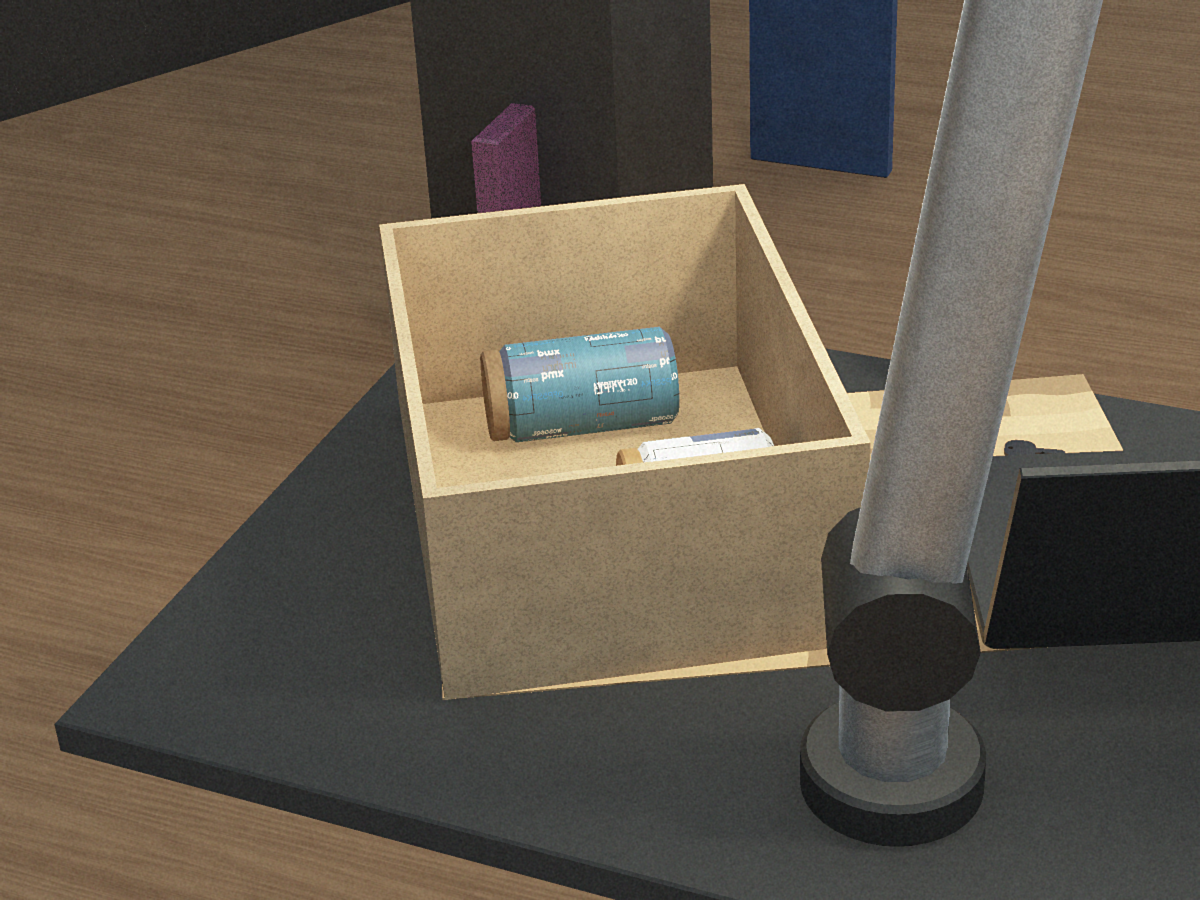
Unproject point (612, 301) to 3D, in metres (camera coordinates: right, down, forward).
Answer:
(0.010, -0.124, 1.817)

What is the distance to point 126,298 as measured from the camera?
3.677 metres

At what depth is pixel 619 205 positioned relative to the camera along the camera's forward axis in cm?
177.0

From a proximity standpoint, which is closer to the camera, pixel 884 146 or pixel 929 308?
pixel 929 308

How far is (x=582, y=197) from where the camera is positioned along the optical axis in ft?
9.960

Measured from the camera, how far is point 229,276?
372.7cm

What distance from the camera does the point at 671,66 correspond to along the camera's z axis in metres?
3.113

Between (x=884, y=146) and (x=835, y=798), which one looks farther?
(x=884, y=146)

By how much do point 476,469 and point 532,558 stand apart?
0.301m

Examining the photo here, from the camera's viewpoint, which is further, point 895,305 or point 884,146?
point 884,146

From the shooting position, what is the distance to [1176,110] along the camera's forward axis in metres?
4.117

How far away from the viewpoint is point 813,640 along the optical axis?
1.540 meters

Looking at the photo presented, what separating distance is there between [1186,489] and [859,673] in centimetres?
24.7

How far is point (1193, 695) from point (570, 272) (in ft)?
2.016

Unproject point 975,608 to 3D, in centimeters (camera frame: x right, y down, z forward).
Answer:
(27.0, 11.4, 156.6)

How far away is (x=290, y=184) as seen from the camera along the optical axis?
4.018 metres

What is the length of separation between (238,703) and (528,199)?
1.595 metres
